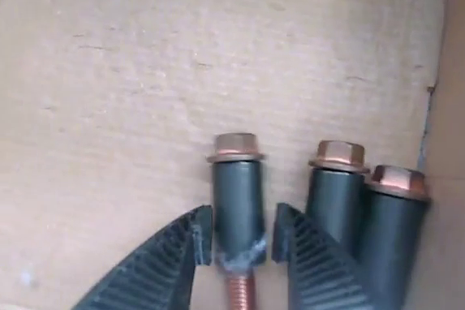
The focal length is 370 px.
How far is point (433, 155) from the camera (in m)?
0.139
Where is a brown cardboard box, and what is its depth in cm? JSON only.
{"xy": [134, 56], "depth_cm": 15.9}
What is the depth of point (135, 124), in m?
0.156
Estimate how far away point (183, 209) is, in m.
0.151
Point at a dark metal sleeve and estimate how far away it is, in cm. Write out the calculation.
Position in the image: (237, 179)
Edge pixels: (215, 215), (262, 213)
Size in pixels = √((262 - 215)² + (215 - 213)²) = 47 px
True size ≈ 1.8 cm
Depth = focal length × true size / size in pixels = 370 × 1.8 / 47 = 14.2 cm
